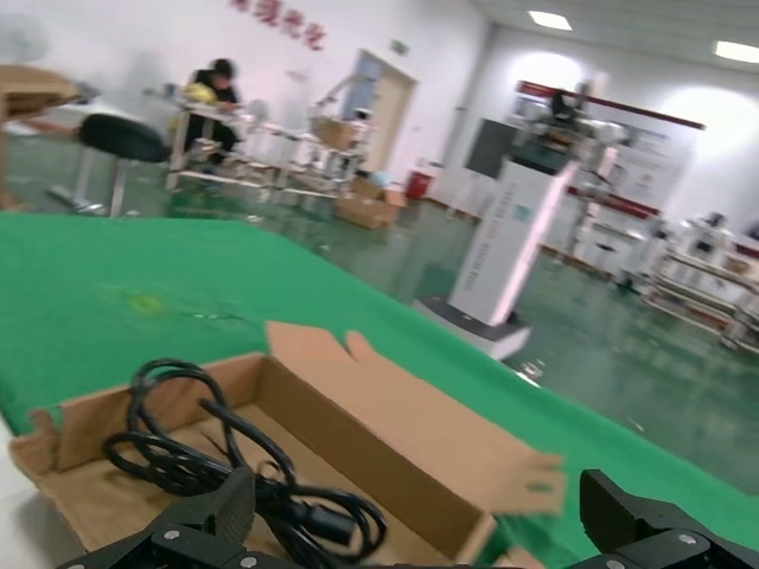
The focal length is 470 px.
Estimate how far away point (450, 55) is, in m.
6.54
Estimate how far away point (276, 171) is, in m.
5.22
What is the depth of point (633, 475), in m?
0.55
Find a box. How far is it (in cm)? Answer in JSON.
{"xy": [336, 135], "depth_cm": 529.4}
